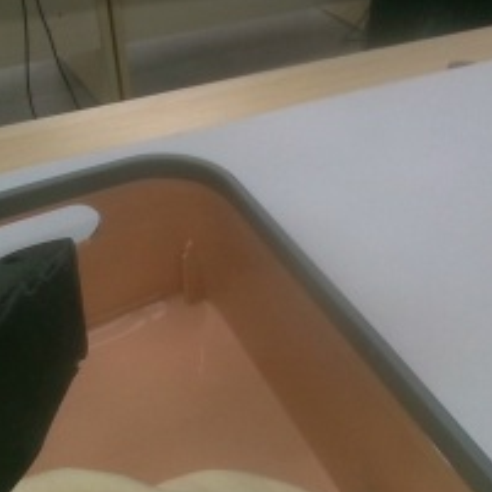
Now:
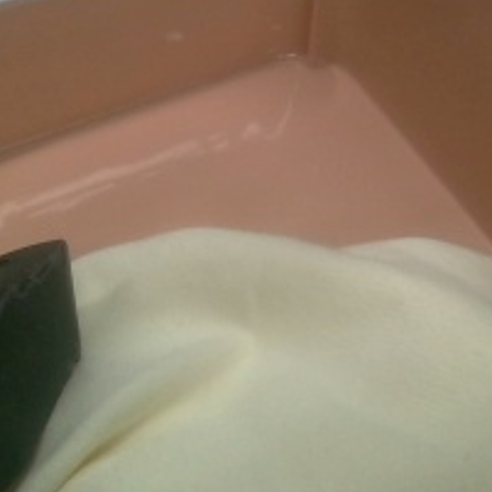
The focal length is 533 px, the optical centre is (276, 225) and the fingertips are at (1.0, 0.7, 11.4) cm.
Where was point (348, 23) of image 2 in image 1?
[210, 275]
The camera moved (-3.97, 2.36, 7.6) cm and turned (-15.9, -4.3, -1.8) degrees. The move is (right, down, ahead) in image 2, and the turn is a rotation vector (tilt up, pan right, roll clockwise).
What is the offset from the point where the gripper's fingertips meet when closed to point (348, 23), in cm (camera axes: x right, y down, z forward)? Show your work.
Match in image 1: (210, 275)
Lens distortion: small
With the camera's turn undone = (210, 275) rotated by (15.9, 4.3, 1.8) degrees = (251, 124)
Parallax in y = 124 − 23 = 101 px
Pixels from centre = 124 − 225 = -101 px
Depth = (focal length × move down − pixels from centre × move ahead) ÷ parallax = (533 × 2.36 − (-101) × 7.6) ÷ 101 = (1257.88 − (-767.6)) ÷ 101 = 2025.48 ÷ 101 = 20.1 cm
Right of the camera = (x − centre x) × depth ÷ focal length = (348 − 276) × 20.1 ÷ 533 = 2.7 cm
Down from the camera = (y − centre y) × depth ÷ focal length = (23 − 225) × 20.1 ÷ 533 = -7.6 cm
From the fingertips = (right, down, depth) − fingertips = (2.7, -7.6, 20.1) − (1.0, 0.7, 11.4) = (1.7, -8.3, 8.7) cm
Between the fingers? no
